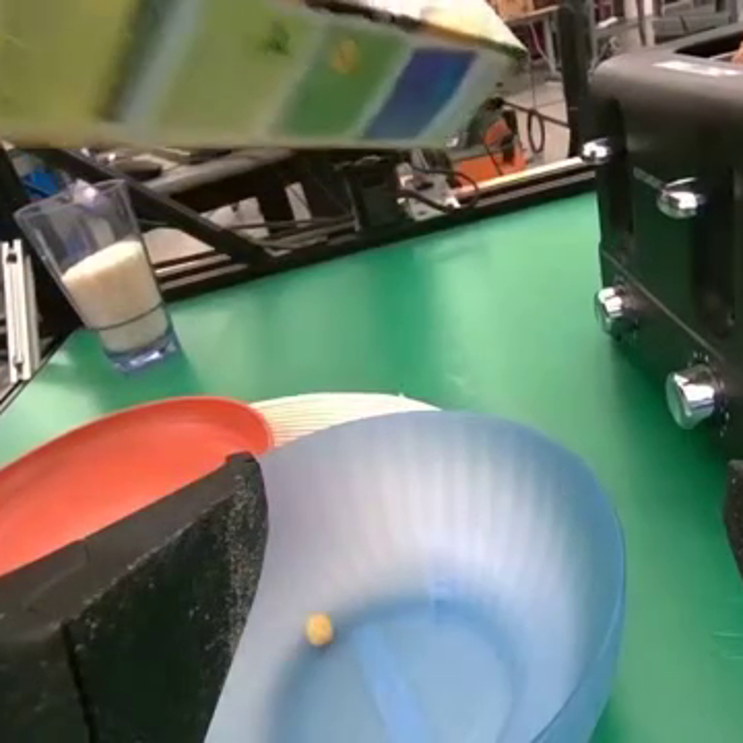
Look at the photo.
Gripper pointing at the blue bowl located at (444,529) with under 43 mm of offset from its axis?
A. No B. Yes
A
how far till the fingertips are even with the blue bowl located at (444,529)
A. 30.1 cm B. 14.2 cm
B
